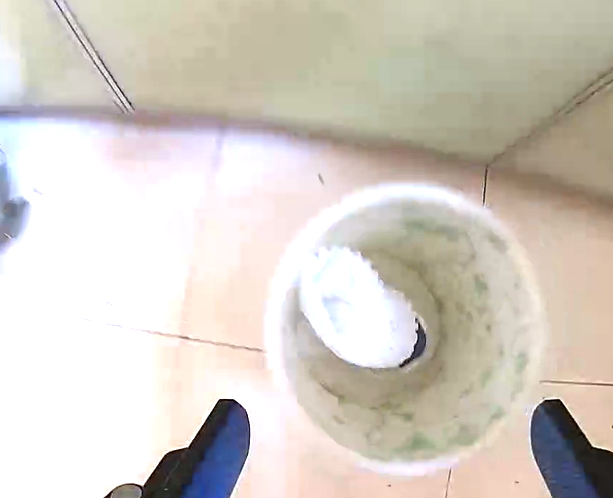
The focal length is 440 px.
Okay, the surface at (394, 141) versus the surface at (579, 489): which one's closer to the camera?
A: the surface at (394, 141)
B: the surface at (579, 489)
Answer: B
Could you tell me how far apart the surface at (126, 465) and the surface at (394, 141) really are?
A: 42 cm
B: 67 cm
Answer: A
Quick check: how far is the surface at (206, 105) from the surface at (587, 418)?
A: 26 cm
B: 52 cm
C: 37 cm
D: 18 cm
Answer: B
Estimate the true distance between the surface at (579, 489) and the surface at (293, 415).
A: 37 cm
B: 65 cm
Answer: A
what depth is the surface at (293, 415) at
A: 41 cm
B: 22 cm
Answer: A
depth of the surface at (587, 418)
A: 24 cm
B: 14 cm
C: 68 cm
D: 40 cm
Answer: D
